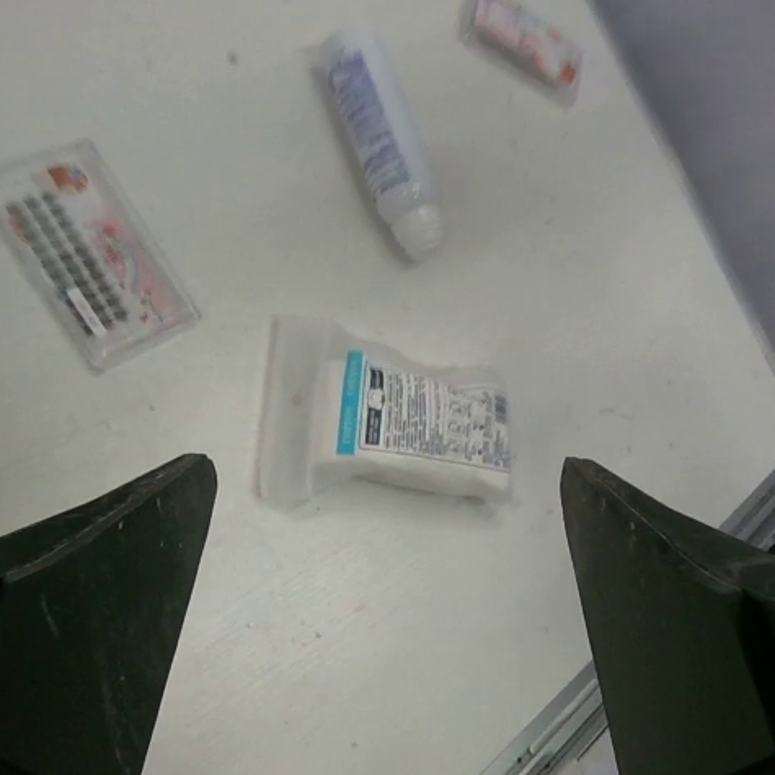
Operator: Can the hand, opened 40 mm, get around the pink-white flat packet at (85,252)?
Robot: No.
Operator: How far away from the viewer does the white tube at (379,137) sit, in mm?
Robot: About 414 mm.
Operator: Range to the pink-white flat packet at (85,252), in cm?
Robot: About 35.0 cm.
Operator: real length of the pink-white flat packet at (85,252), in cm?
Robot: About 12.0 cm.
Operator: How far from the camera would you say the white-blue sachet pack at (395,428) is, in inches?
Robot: About 14.6 in.
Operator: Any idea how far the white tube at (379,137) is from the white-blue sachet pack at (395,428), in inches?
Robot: About 7.5 in.
